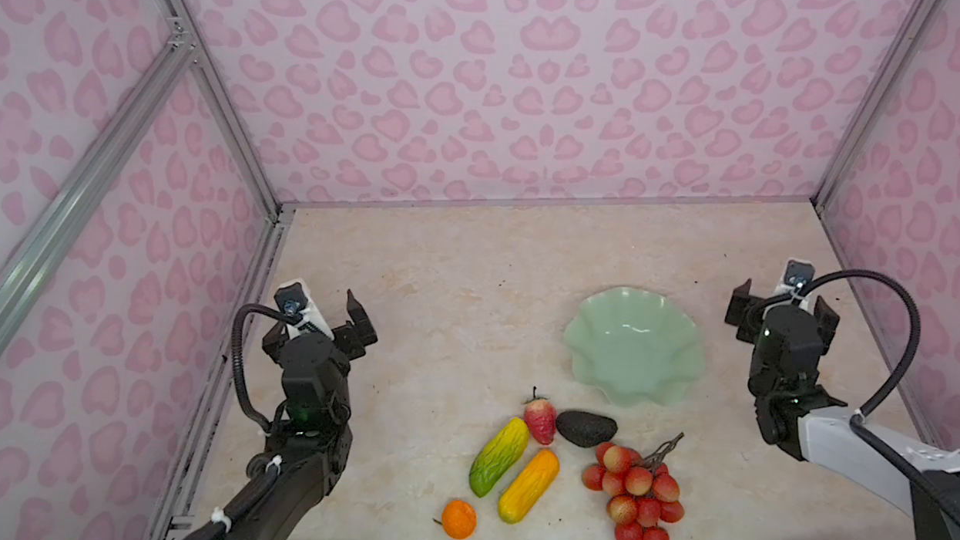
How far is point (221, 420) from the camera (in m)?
0.948
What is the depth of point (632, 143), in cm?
116.3
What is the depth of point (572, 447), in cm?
88.9
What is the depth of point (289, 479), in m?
0.560
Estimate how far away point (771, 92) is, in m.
1.075
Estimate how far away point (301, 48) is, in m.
0.999
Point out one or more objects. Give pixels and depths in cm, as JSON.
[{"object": "yellow orange fake mango", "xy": [535, 479], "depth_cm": 83.2}, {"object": "red fake lychee bunch", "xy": [643, 495], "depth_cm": 79.2}, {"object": "green yellow fake mango", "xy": [503, 450], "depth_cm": 85.4}]
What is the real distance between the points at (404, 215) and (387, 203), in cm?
6.3
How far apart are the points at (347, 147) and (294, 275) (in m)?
0.274
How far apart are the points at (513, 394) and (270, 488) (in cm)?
47.1
